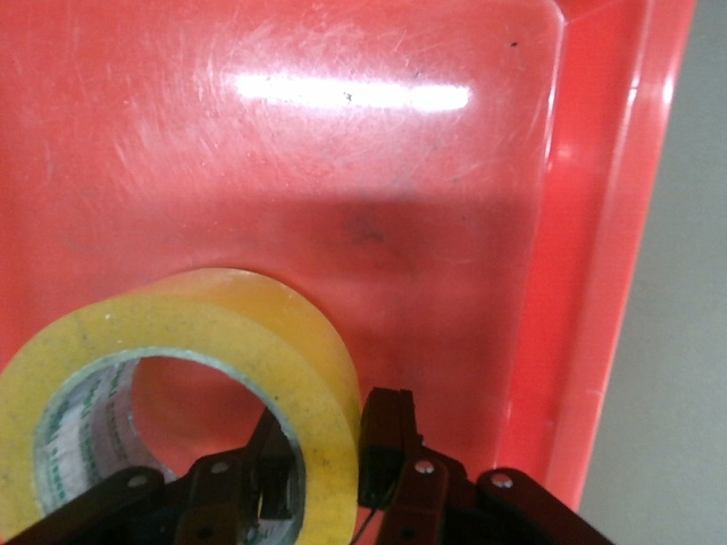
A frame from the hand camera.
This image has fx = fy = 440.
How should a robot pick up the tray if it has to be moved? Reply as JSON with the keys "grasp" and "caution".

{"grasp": "Hold it by the raised rim, ideally on two opposite sides.", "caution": "Keep it level so nothing inside slides or rolls out."}

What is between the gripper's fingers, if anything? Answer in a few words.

The wall of a tape roll

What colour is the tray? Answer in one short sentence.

The tray is red.

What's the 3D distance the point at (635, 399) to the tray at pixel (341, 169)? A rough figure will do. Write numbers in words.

six inches

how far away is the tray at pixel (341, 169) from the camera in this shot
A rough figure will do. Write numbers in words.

six inches

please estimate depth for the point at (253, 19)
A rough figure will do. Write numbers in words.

six inches

